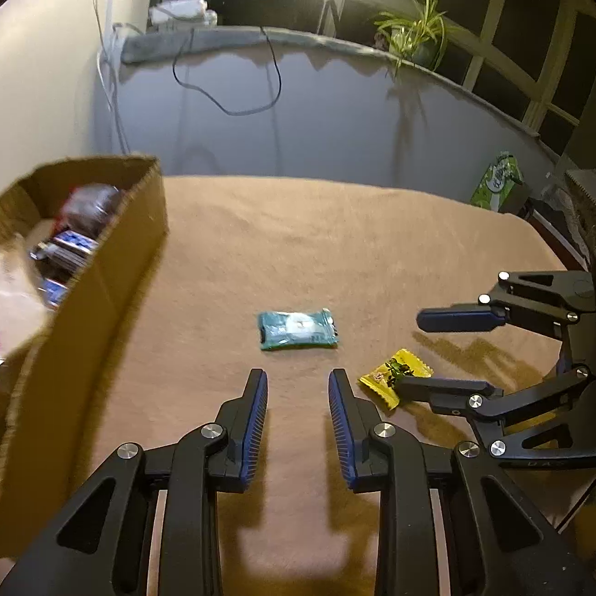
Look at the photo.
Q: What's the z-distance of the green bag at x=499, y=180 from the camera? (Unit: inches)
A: Approx. 24.3 inches
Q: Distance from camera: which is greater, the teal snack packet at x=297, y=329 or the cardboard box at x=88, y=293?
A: The teal snack packet
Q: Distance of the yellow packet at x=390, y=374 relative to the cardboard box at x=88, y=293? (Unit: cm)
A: Approx. 16.0 centimeters
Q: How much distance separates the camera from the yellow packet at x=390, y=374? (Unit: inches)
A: Approx. 5.8 inches
